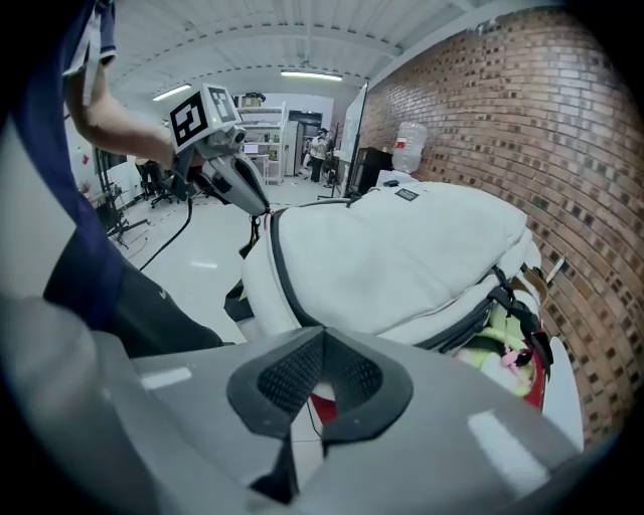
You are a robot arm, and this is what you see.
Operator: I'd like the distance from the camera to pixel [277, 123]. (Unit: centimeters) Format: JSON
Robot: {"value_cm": 311.4}
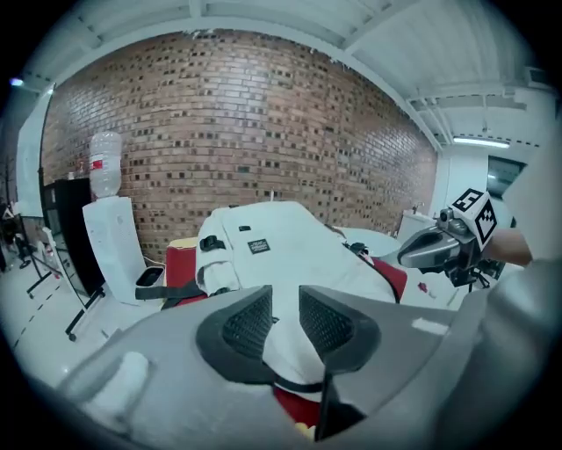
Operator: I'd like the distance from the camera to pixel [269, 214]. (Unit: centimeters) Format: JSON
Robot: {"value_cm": 36.1}
